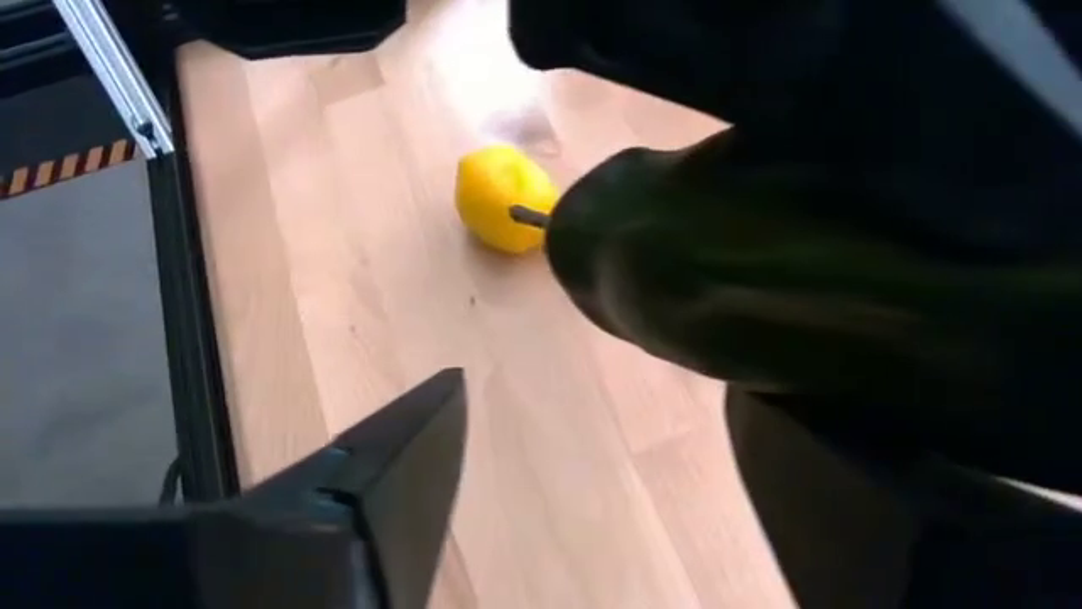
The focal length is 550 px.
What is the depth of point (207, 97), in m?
0.43
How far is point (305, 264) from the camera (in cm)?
35.5
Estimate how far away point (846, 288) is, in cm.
6.6
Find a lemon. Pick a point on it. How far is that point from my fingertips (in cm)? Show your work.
Where the fingertips would meet: at (593, 399), depth ≈ 10.9 cm
Lemon: at (504, 180), depth ≈ 31.8 cm
Forward = object depth − fingertip depth = 31.8 − 10.9 = 20.9 cm
Right of the fingertips ≈ -3.1 cm
Down from the fingertips ≈ -9.1 cm
Straight-line distance = √(forward² + right² + down²) = √(20.9² + (-3.1)² + (-9.1)²) = 23.0 cm
